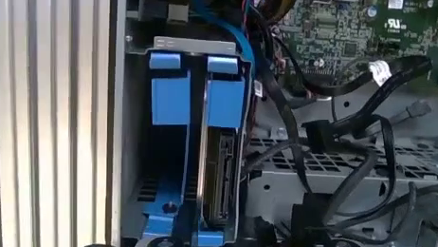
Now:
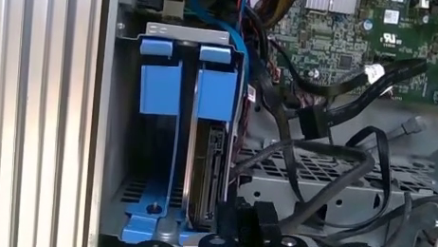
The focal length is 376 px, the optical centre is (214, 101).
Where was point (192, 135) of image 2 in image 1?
[203, 141]
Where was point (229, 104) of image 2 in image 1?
[238, 112]
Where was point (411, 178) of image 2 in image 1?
[416, 161]
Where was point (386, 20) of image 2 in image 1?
[390, 5]
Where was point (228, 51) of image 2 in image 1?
[235, 61]
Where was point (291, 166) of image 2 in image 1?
[299, 159]
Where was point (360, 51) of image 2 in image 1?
[365, 38]
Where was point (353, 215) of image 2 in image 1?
[359, 203]
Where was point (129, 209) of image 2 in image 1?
[146, 209]
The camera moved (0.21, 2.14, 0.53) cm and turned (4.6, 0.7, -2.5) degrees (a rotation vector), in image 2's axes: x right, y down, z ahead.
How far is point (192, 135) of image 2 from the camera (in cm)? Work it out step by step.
In image 1: (203, 141)
Lens distortion: small
Corrected for the turn = (203, 141) rotated by (-4.6, -0.7, 2.5) degrees = (196, 171)
Parallax in y = 171 - 135 = 36 px
Pixels from centre = 171 - 101 = 70 px
Depth = (focal length × move down - pixels from centre × move ahead) / parallax = (376 × 2.14 - 70 × 0.53) / 36 = (804.64 - 37.1) / 36 = 767.54 / 36 = 21.3 cm
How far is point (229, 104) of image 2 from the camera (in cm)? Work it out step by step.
In image 1: (238, 112)
Lens distortion: small
Corrected for the turn = (238, 112) rotated by (-4.6, -0.7, 2.5) degrees = (232, 143)
Parallax in y = 143 - 104 = 39 px
Pixels from centre = 143 - 101 = 42 px
Depth = (focal length × move down - pixels from centre × move ahead) / parallax = (376 × 2.14 - 42 × 0.53) / 39 = (804.64 - 22.26) / 39 = 782.38 / 39 = 20.1 cm
